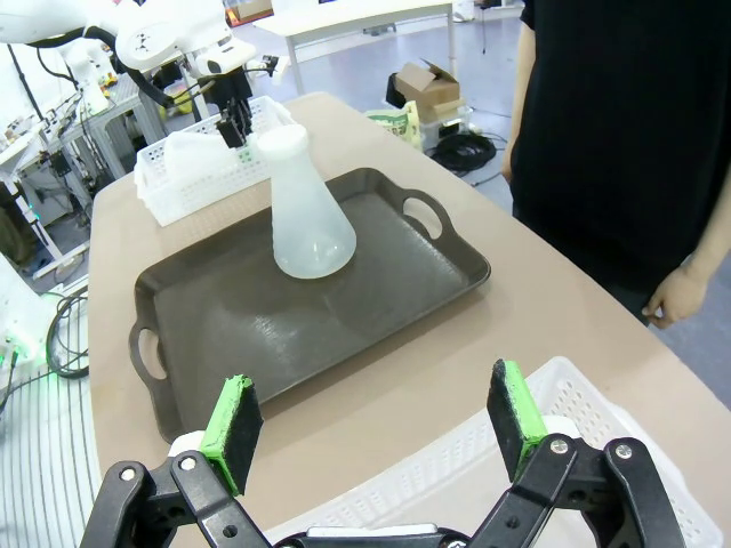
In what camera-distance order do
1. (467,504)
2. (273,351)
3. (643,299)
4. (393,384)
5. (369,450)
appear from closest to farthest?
(467,504) → (369,450) → (393,384) → (273,351) → (643,299)

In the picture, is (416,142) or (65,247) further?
(65,247)

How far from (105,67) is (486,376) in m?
3.184

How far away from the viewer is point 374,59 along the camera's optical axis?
3.699 m

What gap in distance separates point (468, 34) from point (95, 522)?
4.840 m

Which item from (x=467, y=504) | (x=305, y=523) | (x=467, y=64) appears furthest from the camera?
(x=467, y=64)

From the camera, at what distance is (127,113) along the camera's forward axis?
2.366 metres

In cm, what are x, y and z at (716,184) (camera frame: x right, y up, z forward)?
(46.4, 13.3, 39.3)

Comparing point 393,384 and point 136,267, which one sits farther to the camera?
point 136,267

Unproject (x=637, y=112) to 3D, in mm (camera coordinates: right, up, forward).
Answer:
(322, 204, 386)

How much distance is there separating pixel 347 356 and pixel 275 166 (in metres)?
0.201

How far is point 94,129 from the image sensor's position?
179.2 cm

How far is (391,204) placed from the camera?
56.9 cm

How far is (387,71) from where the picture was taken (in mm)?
3411

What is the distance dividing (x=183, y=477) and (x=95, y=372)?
488mm

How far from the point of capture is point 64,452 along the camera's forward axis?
0.526 metres

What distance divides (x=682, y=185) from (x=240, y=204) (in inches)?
25.39

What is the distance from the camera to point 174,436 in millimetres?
358

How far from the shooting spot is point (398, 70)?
340.2 cm

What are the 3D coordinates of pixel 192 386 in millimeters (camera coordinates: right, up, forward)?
(-191, -112, 417)

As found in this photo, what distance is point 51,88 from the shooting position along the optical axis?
2.029 meters

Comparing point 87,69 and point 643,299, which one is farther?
point 87,69

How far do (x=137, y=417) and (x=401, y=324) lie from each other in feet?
1.036
